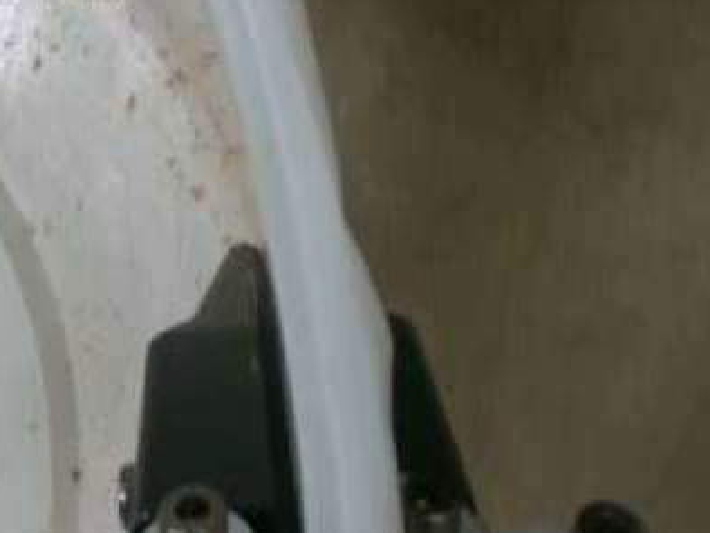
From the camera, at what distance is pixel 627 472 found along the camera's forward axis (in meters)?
0.78

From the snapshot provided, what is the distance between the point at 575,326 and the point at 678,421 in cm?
9.6

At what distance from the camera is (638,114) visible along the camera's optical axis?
0.76 m

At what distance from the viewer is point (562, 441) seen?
2.595 ft

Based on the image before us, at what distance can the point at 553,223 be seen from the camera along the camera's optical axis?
0.78 metres

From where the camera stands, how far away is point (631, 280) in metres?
0.77

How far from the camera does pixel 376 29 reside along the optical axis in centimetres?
79.3

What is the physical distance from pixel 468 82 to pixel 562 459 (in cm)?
25.3

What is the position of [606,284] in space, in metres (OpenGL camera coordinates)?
(0.201, -0.011, -0.774)

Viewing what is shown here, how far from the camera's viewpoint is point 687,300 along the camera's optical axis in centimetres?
76.3

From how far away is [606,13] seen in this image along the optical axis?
2.475 ft

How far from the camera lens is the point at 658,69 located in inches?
29.56

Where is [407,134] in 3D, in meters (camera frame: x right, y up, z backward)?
(0.042, 0.087, -0.794)

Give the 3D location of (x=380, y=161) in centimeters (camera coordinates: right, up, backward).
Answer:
(1.9, 7.0, -80.1)
